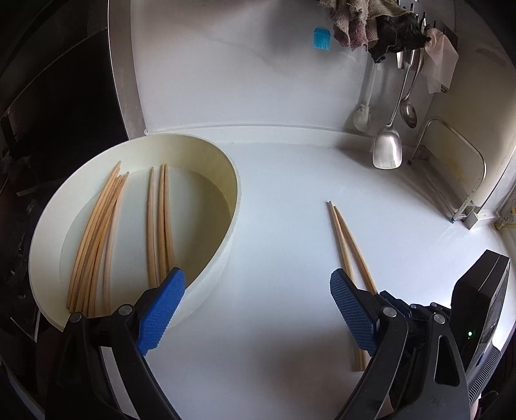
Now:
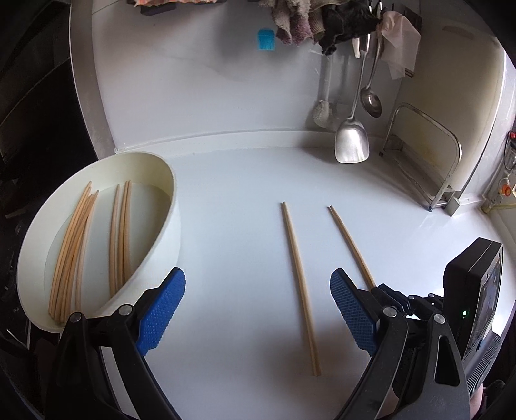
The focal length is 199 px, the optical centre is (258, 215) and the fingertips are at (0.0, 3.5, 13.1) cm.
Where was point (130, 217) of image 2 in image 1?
[170, 203]
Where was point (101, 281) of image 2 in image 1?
[136, 270]
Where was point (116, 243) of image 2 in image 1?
[155, 230]
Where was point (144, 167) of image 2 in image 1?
[185, 151]
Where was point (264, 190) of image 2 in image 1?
[301, 188]
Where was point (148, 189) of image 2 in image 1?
[189, 174]
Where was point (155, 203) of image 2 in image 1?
[198, 190]
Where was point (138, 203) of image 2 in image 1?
[178, 189]
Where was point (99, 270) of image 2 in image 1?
[133, 259]
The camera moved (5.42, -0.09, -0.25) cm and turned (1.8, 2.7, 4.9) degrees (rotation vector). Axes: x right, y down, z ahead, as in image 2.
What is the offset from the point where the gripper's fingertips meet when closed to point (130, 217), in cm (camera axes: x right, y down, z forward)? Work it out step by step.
Same point in image 1: (170, 203)
Lens distortion: too large to triangulate
Depth by eye ~ 24.4 cm
Right of the camera ~ -18.4 cm
Down from the camera ~ 0.2 cm
Offset = (right, down, depth) - fingertips = (-18.4, 0.2, 24.4) - (0.0, 3.5, 13.1) = (-18.4, -3.3, 11.3) cm
Would the fingertips close on that exact spot? no
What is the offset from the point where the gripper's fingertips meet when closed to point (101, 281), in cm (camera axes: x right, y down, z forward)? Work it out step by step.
Same point in image 1: (136, 270)
Lens distortion: too large to triangulate
Depth by eye ~ 17.3 cm
Right of the camera ~ -18.8 cm
Down from the camera ~ 7.8 cm
Offset = (right, down, depth) - fingertips = (-18.8, 7.8, 17.3) - (0.0, 3.5, 13.1) = (-18.8, 4.3, 4.2) cm
Would the fingertips close on that exact spot? no
